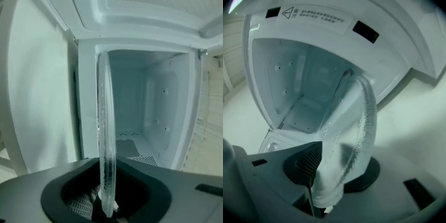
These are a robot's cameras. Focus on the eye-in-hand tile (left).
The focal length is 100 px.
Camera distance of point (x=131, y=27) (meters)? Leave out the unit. 0.109
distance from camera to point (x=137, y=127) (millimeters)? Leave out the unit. 457
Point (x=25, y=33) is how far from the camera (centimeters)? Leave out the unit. 5.4
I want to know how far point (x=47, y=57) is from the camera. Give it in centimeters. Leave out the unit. 9.2
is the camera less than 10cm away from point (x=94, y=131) no
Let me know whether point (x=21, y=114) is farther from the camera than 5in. no
